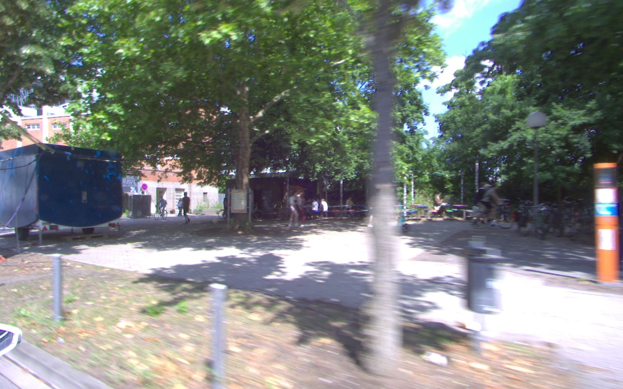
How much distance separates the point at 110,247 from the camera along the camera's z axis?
373 inches

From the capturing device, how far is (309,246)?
922 cm

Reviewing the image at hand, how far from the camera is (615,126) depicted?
53.5 feet

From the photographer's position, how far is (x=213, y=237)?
11403mm

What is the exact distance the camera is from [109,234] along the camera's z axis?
476 inches

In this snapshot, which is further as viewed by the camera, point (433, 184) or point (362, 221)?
point (433, 184)

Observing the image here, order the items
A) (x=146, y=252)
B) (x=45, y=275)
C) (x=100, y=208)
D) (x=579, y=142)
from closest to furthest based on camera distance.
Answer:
(x=45, y=275)
(x=146, y=252)
(x=100, y=208)
(x=579, y=142)

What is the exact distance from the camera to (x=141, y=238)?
11436 millimetres

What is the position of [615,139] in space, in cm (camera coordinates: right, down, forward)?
(1456, -253, 1579)

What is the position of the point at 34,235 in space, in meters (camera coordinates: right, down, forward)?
(-10.43, 1.49, 12.80)

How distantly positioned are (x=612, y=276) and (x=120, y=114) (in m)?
10.7

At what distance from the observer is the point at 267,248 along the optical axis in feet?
29.1

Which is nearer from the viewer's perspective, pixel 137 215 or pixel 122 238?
pixel 122 238

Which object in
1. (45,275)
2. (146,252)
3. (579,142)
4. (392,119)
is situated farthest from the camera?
(579,142)

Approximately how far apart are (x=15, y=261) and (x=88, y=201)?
4157 mm

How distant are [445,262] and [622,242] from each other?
287 cm

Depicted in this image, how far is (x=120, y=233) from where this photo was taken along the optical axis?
12315 millimetres

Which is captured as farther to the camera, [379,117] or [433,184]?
[433,184]

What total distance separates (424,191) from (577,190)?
35.7 feet

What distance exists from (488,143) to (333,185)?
538 inches

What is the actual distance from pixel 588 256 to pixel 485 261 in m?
2.69

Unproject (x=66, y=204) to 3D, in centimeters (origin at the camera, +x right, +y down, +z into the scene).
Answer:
(-781, 31, 1085)

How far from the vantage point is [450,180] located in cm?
2479
